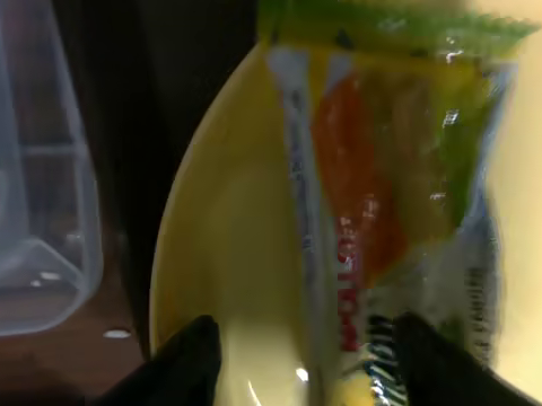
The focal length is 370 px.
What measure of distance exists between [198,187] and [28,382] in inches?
3.08

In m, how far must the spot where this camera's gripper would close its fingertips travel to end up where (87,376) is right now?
0.062

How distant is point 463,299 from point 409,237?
0.068 feet

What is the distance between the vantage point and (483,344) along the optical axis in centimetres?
8.6

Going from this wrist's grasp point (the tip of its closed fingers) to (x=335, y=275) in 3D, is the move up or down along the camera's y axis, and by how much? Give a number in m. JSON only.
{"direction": "up", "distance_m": 0.017}

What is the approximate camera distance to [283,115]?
0.077 meters

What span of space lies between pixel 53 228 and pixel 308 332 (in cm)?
6.9

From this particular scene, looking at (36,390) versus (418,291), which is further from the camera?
(36,390)

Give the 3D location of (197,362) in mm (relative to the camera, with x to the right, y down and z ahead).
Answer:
(-16, 35, 82)

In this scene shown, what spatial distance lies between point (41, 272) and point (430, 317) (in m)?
0.100

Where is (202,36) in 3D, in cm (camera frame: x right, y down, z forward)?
(-1.7, -4.1, 9.3)

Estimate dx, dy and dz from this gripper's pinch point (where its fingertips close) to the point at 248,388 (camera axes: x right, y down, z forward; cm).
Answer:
(-1.4, 1.5, 0.1)

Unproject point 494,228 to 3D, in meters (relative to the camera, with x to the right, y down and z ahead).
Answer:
(0.057, 0.007, 0.089)

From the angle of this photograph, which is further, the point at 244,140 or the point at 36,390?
the point at 36,390

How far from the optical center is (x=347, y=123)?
76 mm

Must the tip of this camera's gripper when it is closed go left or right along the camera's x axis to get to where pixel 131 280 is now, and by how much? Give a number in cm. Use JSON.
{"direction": "left", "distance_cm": 4.5}

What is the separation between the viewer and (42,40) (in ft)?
0.302

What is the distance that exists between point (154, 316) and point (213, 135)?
0.043m

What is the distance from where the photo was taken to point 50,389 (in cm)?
10.8

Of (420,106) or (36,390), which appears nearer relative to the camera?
(420,106)

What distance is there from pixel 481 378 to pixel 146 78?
0.097 meters

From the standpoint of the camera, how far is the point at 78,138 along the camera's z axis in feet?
0.310

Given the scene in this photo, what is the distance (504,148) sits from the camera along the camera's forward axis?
3.46 inches

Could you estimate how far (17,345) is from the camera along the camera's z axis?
107 mm

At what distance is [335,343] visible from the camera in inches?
3.44
